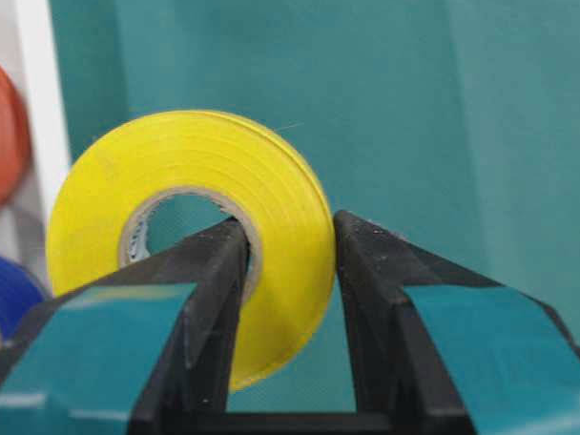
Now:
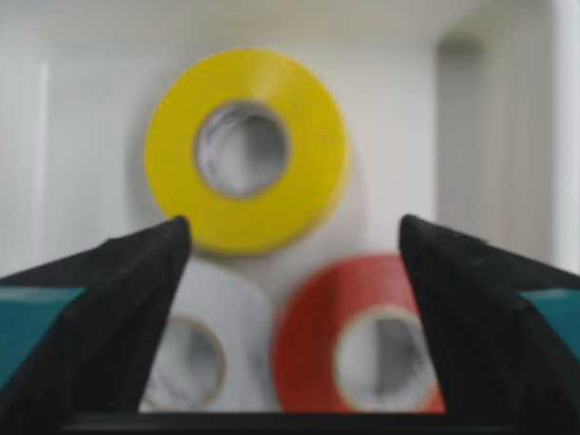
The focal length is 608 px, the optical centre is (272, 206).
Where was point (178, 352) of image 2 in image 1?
out of view
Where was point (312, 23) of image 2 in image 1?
out of view
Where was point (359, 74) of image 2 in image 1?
out of view
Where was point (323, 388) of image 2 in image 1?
out of view
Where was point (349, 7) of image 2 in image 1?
out of view
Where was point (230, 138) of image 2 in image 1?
out of view
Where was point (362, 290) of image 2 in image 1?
out of view
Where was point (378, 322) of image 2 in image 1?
out of view
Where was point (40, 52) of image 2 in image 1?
out of view
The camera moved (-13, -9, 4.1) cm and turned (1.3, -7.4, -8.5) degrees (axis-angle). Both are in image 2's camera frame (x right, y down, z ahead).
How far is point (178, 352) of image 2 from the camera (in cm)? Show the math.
In image 1: out of view, so can't triangulate
Depth ~ 23.0 cm
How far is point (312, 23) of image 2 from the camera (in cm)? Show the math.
In image 1: out of view, so can't triangulate
Depth ~ 22.2 cm
